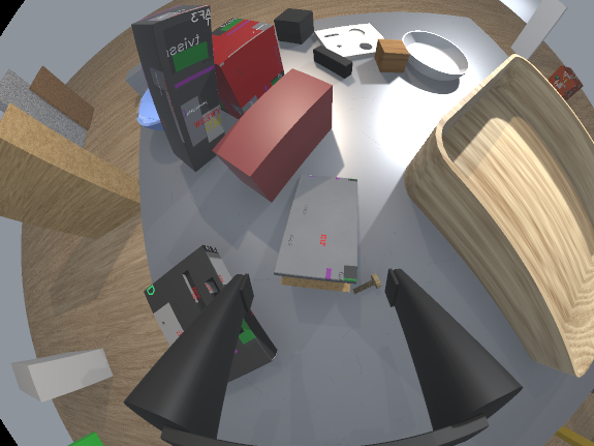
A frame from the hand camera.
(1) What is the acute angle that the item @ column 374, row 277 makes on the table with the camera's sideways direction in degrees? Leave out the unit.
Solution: 23
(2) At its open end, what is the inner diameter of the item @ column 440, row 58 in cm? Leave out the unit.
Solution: 10.6
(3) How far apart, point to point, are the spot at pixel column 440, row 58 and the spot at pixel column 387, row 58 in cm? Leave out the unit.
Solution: 11.5
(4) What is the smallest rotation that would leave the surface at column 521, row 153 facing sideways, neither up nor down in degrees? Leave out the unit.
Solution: 90
